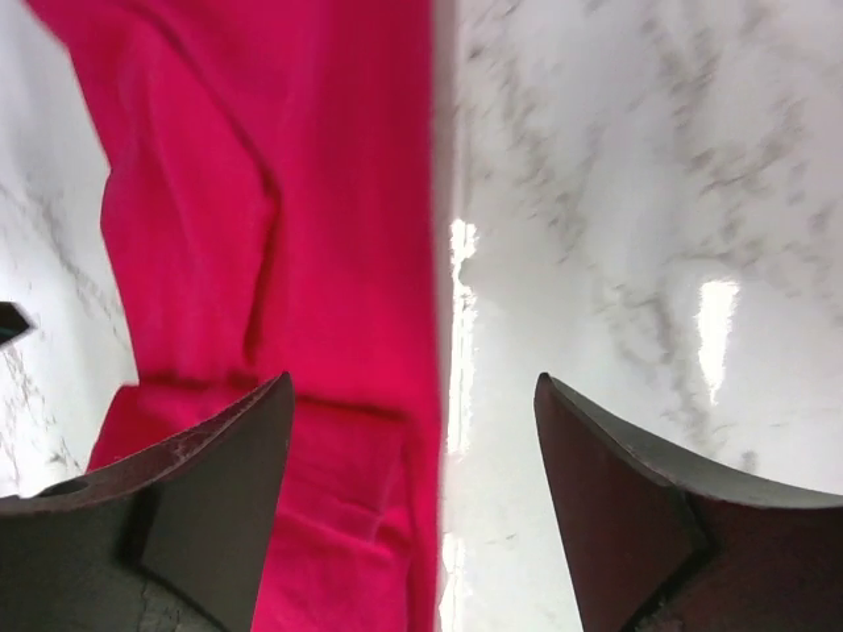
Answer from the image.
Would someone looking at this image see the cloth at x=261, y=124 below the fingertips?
No.
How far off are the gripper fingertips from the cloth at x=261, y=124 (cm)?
Roughly 12.5 centimeters.
